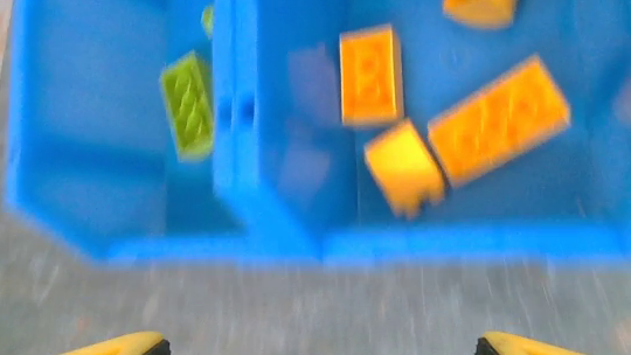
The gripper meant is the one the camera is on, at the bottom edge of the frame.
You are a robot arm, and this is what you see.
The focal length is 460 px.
Operator: Compute the displacement from the fingertips to the orange brick at (371, 53) in the end-effector frame.
Robot: 1.1 in right; 0.9 in up; 7.8 in forward.
Operator: By how much should the gripper move forward to bring its tips level with the lime green brick at (187, 79)?
Robot: Approx. 9.6 in.
Operator: Lateral offset direction of the lime green brick at (187, 79) relative to the TCP: left or right?
Robot: Left.
